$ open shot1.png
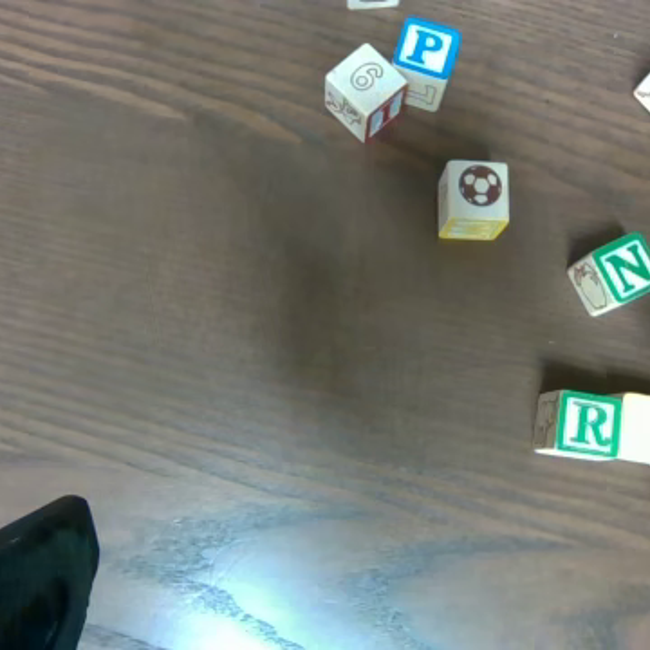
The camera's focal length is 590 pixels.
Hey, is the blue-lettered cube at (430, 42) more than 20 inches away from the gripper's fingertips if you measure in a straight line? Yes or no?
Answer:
No.
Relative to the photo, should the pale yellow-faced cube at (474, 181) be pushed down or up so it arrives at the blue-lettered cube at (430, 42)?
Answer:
Up.
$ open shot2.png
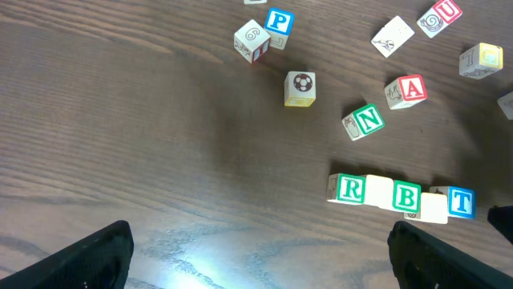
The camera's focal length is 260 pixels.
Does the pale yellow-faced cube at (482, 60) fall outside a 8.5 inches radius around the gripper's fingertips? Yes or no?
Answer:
Yes.
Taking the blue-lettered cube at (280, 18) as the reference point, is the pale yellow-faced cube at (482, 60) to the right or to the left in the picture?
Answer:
Right.
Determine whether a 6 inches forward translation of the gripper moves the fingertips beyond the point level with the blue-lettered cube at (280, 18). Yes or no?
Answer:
No.
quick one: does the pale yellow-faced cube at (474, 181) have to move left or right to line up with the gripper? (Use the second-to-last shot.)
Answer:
Left.
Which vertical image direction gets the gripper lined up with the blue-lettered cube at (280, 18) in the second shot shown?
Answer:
Up.
